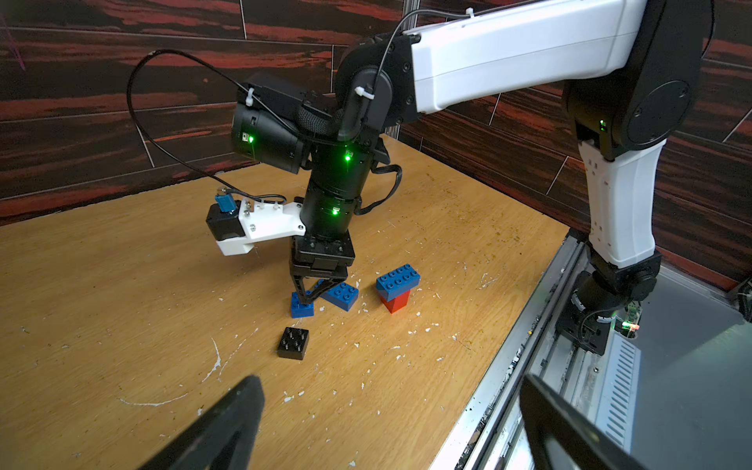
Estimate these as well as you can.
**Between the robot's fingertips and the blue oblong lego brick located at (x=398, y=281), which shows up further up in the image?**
the blue oblong lego brick located at (x=398, y=281)

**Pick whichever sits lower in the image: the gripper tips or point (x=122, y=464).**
point (x=122, y=464)

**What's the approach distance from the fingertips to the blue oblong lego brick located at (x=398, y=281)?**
25.8 centimeters

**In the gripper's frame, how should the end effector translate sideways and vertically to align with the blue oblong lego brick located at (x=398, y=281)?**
right 2.1 centimeters / down 14.3 centimeters

